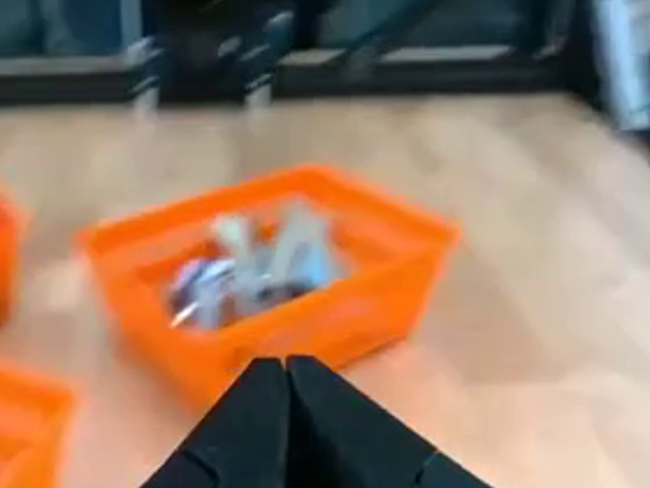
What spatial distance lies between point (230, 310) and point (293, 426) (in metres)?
0.279

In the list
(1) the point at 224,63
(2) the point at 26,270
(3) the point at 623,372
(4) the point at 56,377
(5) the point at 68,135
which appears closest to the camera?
(4) the point at 56,377

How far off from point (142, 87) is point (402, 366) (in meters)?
0.457

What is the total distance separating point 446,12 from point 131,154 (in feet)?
1.202

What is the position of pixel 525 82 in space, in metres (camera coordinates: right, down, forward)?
(0.196, -0.161, 0.795)

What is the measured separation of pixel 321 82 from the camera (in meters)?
0.764

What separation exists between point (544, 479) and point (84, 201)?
0.359 metres

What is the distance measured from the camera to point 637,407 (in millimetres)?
361

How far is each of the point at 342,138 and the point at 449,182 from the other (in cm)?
12.0

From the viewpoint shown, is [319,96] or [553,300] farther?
[319,96]

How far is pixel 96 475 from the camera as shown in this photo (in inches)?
11.59

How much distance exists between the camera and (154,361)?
1.120 feet

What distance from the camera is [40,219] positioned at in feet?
1.628

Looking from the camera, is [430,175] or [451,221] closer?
[451,221]

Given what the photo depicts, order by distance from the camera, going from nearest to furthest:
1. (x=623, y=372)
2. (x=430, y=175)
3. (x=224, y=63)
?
(x=623, y=372) → (x=430, y=175) → (x=224, y=63)

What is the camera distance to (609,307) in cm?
43.5

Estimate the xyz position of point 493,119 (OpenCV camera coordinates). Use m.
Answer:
(0.150, -0.114, 0.722)

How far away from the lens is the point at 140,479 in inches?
11.63

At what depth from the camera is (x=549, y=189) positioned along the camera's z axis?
22.74 inches

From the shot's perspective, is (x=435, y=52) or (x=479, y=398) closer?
(x=479, y=398)

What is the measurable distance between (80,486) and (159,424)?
0.047m

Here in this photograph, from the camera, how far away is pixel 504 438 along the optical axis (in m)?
0.336

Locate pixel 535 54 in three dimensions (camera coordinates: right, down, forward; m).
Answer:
(0.211, -0.195, 0.820)
